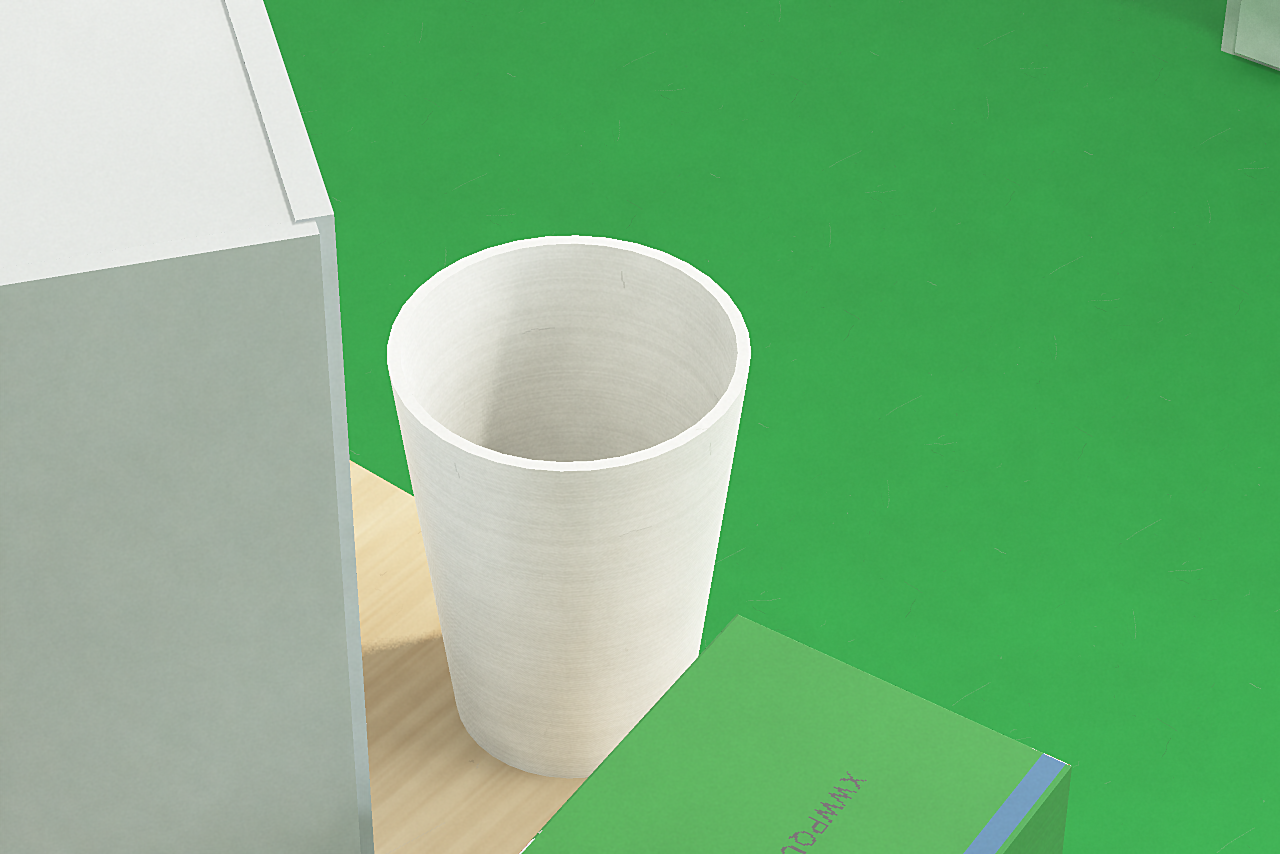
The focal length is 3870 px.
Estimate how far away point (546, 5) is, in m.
2.49
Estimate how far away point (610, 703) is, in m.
0.91
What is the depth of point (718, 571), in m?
2.09
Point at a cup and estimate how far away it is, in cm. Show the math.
Location: (568, 543)
Opposite edges: (422, 535), (729, 473)
Apparent size = √((729 − 422)² + (535 − 473)²) = 313 px
Actual size ≈ 7.3 cm
Distance from the camera = focal length × actual size ÷ apparent size = 3870 × 7.3 ÷ 313 = 90.3 cm
